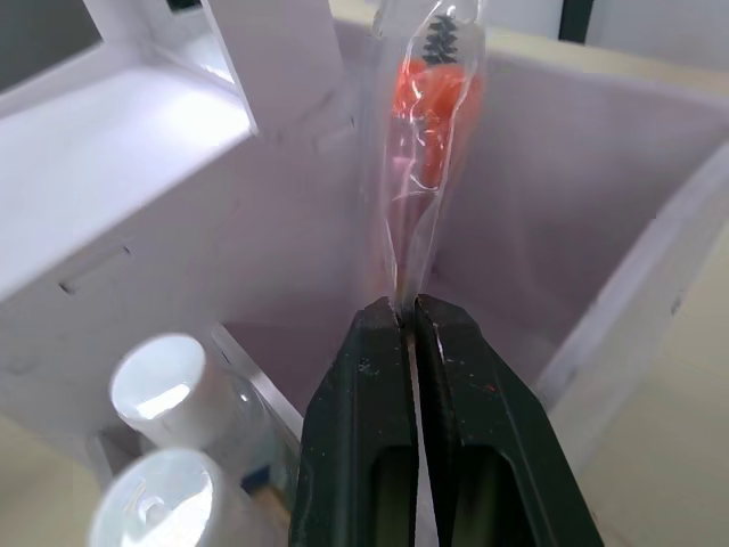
Looking through the camera, the point at (x=646, y=130) is about 12.2 cm away.
Going straight from the point at (x=64, y=230) to the point at (x=221, y=145) covers 5.1 cm.
Measured from the camera, the point at (x=221, y=145) is 13.9 cm away.
A string stretched from the point at (x=268, y=324) to the point at (x=97, y=271) would measure 6.9 cm.
The 3D distance between the point at (x=250, y=226) and the point at (x=646, y=130) comes to 12.4 cm.
Of the point at (x=250, y=226) and the point at (x=64, y=230), the one with the larger depth is the point at (x=250, y=226).
Looking at the point at (x=268, y=324) and the point at (x=47, y=373), the one further back is the point at (x=268, y=324).
From the look of it, the point at (x=97, y=271) is 12.7 cm from the camera.
